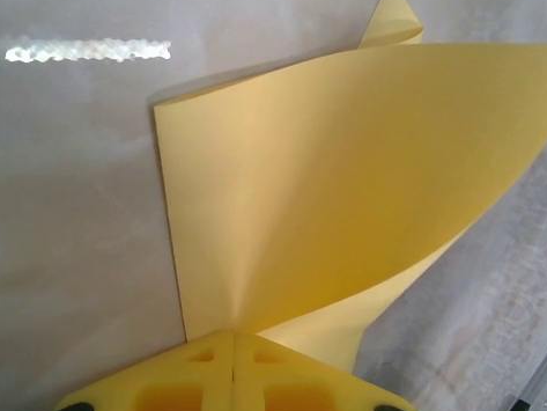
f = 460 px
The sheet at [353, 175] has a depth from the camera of 9.7 cm.
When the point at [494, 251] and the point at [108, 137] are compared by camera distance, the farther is the point at [494, 251].
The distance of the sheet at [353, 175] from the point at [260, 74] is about 3.2 cm.
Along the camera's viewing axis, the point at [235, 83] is 7.2 cm out.
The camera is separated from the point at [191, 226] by 7.4 cm.
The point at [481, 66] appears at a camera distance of 10.8 cm.
